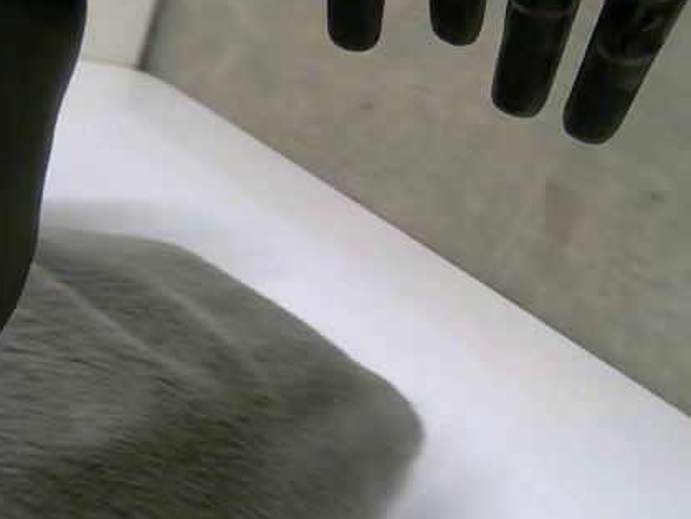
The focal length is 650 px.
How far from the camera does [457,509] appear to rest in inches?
12.66

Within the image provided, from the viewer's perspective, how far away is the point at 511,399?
460 mm

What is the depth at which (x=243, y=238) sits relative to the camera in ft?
1.738

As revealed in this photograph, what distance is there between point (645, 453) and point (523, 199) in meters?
0.269

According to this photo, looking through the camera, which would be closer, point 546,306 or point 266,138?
point 546,306

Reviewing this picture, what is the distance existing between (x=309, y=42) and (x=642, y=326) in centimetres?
47.1

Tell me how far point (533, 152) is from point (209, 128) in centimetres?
37.6

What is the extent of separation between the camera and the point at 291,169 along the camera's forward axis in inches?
29.84

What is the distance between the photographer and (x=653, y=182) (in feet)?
1.905

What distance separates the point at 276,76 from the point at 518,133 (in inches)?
12.14

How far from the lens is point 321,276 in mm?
524

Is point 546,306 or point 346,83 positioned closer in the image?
point 546,306

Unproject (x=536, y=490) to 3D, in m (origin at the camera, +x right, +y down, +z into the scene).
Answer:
(0.108, 0.131, 0.367)

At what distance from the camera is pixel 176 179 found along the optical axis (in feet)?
1.928

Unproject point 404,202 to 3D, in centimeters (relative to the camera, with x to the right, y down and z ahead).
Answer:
(6.3, -6.2, 71.4)

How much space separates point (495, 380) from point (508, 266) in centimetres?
20.5

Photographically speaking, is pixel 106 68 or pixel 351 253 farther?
pixel 106 68

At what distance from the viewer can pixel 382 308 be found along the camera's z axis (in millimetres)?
514

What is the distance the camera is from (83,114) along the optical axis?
0.644 m

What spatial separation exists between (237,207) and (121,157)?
0.112m

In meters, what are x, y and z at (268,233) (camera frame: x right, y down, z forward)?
(-0.066, -0.022, 0.561)

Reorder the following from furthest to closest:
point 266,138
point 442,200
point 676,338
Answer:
1. point 266,138
2. point 442,200
3. point 676,338

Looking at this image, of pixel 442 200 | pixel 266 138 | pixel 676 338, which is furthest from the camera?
pixel 266 138
